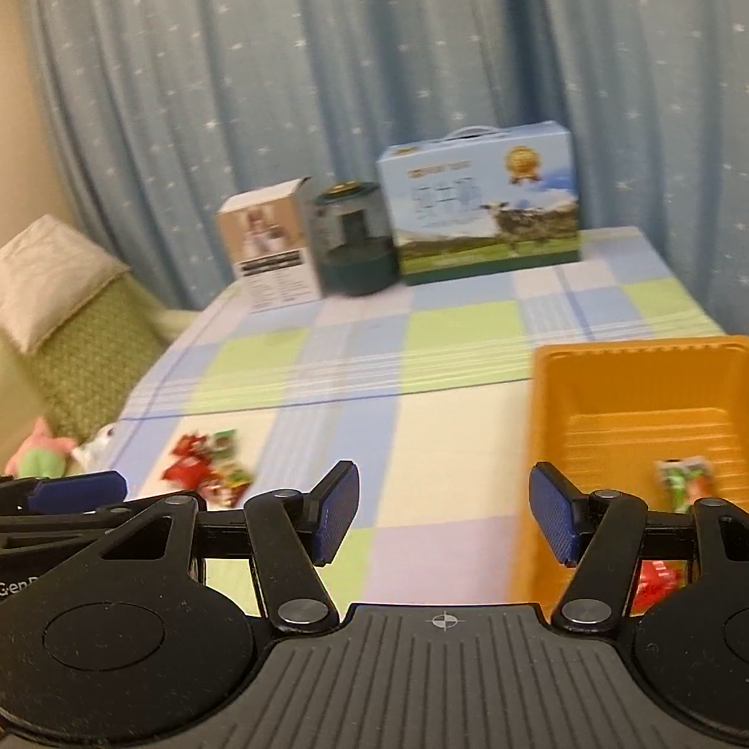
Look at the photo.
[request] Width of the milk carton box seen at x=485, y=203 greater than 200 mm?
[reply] yes
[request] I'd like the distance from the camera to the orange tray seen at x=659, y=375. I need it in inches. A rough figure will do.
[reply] Along the camera's viewing axis, the orange tray seen at x=659, y=375 is 17 in out.
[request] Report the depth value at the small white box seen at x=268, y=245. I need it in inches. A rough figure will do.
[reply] Measured from the camera, the small white box seen at x=268, y=245 is 29 in away.
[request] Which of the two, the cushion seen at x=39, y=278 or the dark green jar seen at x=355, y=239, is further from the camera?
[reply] Measured from the camera, the farther of the cushion seen at x=39, y=278 and the dark green jar seen at x=355, y=239 is the cushion.
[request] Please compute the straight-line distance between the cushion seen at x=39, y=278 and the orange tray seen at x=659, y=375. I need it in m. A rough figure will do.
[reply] The 3D distance between the cushion seen at x=39, y=278 and the orange tray seen at x=659, y=375 comes to 1.47 m.
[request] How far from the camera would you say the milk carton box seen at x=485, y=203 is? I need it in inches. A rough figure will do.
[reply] The z-distance from the camera to the milk carton box seen at x=485, y=203 is 27 in.
